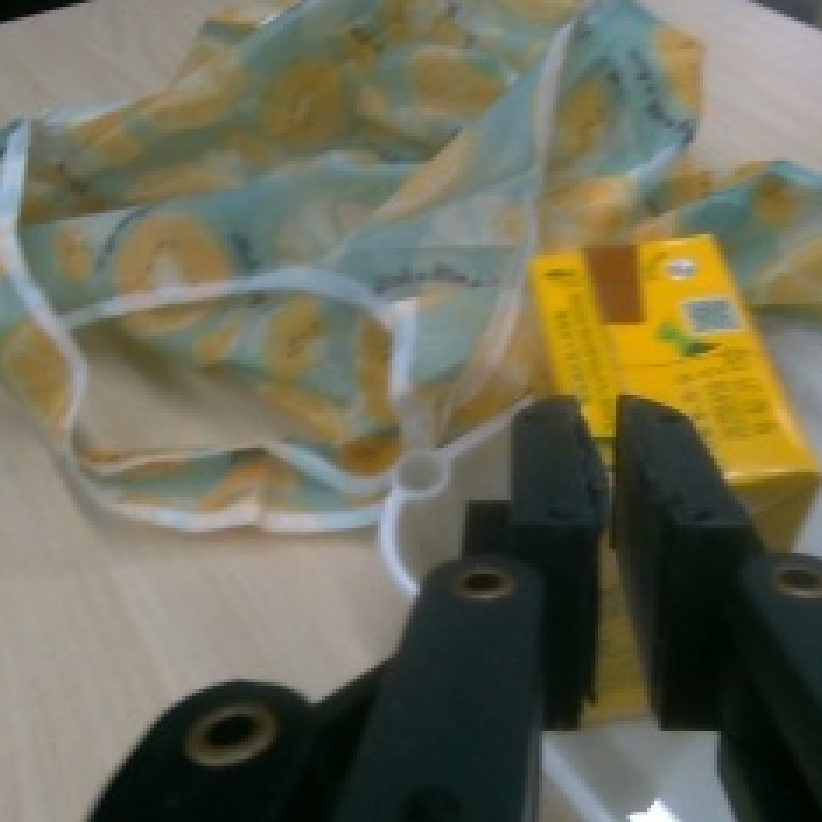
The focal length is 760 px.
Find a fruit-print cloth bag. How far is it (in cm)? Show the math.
Position in the image: (295, 215)
Edge pixels: (7, 385), (698, 105)
Span in pixels = sqrt((698 - 7)^2 + (385 - 105)^2) = 746 px
Physical span: about 24.0 cm
Depth = focal length * physical span / span in pixels = 760 * 24.0 / 746 = 24.5 cm
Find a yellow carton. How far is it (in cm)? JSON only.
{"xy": [652, 337], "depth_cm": 14.3}
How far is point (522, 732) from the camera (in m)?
0.05
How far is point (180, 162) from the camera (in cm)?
32.4
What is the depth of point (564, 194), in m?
0.24
